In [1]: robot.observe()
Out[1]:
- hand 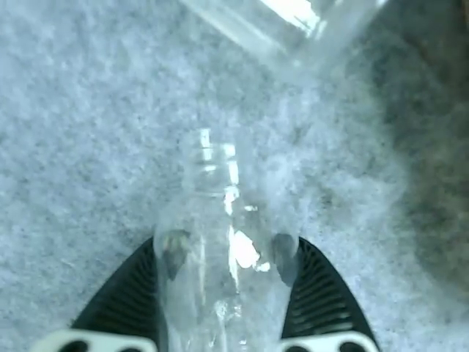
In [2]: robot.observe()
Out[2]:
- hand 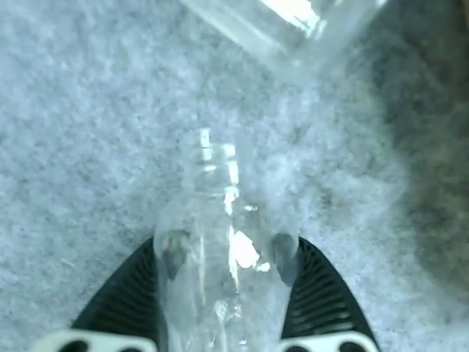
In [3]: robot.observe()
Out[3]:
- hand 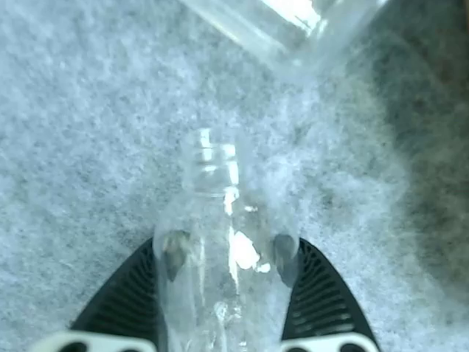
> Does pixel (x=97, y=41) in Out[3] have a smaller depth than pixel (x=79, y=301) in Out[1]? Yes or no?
yes
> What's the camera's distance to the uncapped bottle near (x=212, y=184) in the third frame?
roughly 10 centimeters
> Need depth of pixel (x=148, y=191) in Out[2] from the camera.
roughly 11 centimeters
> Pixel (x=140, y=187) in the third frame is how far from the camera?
roughly 11 centimeters
